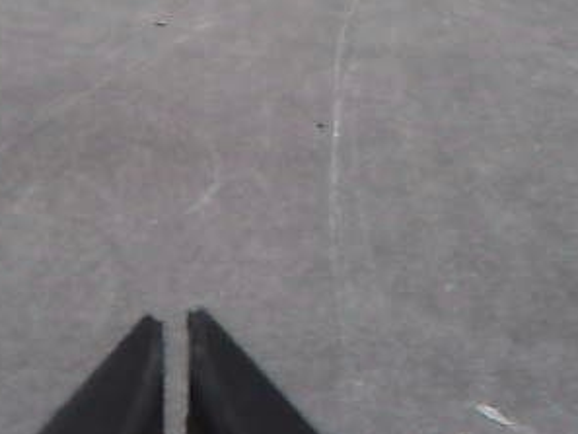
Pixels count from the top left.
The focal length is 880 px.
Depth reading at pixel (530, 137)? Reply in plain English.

40.7 centimeters.

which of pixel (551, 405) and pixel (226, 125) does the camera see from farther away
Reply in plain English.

Pixel (226, 125) is further.

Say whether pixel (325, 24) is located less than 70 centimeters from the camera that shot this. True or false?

true

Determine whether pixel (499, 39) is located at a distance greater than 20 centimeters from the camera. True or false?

true

